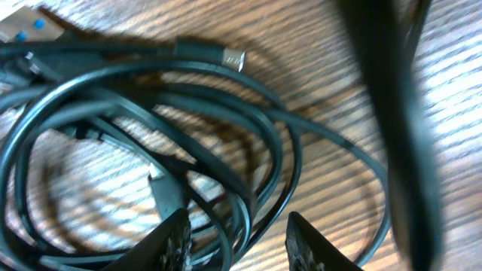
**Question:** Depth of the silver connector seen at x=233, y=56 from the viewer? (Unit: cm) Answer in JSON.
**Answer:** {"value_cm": 8.4}

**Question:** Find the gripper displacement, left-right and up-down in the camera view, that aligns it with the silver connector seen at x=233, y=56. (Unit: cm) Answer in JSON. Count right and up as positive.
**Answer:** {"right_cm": -0.2, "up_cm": 6.0}

